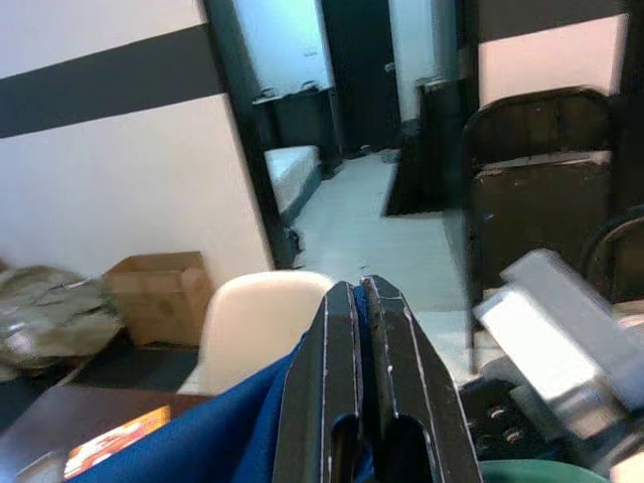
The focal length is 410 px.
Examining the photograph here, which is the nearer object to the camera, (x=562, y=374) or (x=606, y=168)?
(x=562, y=374)

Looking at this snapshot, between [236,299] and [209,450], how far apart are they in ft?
2.322

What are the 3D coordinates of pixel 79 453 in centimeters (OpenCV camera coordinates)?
(-33.6, 29.1, 55.7)

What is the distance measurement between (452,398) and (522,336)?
76mm

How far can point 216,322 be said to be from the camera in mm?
797

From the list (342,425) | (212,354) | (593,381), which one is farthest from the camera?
(212,354)

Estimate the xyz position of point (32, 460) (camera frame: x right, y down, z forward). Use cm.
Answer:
(-40.8, 30.7, 57.0)

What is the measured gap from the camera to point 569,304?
0.445ft

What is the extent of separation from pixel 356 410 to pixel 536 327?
92 mm

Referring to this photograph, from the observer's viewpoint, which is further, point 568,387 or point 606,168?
point 606,168

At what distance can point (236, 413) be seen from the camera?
10.4cm

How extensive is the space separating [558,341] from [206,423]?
109 millimetres

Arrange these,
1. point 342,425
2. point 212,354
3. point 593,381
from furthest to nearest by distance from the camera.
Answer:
1. point 212,354
2. point 593,381
3. point 342,425

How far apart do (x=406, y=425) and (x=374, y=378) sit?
11 mm

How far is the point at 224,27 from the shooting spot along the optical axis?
4.021 feet

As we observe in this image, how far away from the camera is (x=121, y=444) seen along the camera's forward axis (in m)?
0.548

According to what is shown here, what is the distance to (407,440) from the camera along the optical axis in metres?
0.066

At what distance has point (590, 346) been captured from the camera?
12.8 centimetres

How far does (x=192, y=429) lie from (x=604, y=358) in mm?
122

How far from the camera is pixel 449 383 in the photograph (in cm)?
7.2

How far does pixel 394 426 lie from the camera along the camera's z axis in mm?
66

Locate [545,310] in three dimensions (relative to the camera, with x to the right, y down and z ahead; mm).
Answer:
(73, 23, 135)

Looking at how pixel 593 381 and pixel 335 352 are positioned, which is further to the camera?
pixel 593 381
